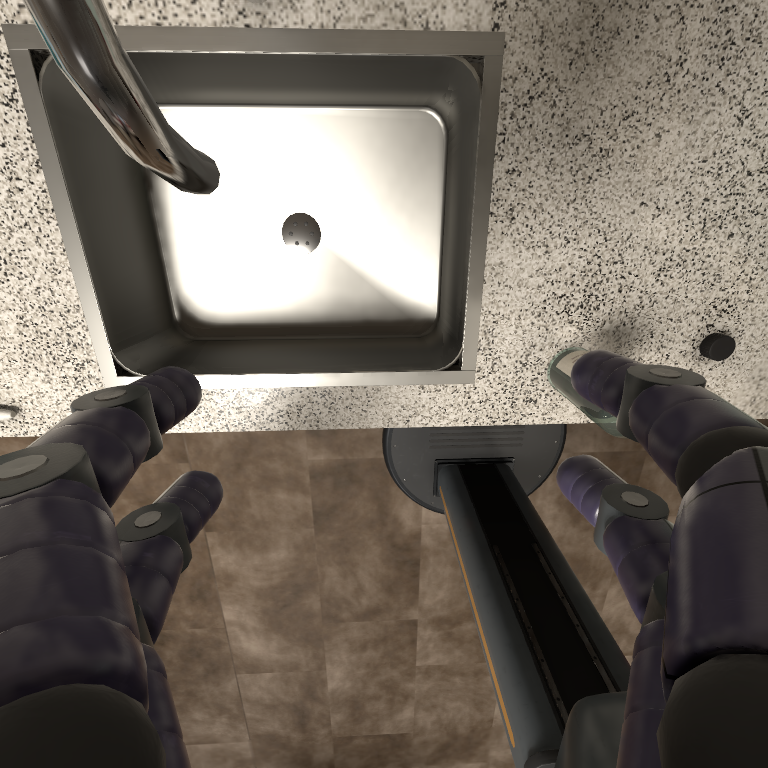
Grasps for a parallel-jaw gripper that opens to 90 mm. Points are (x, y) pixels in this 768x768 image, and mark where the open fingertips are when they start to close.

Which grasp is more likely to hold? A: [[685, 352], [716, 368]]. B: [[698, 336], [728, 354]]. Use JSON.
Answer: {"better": "B", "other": "slips"}

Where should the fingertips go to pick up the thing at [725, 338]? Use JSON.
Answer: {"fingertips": [[700, 365], [726, 325]]}

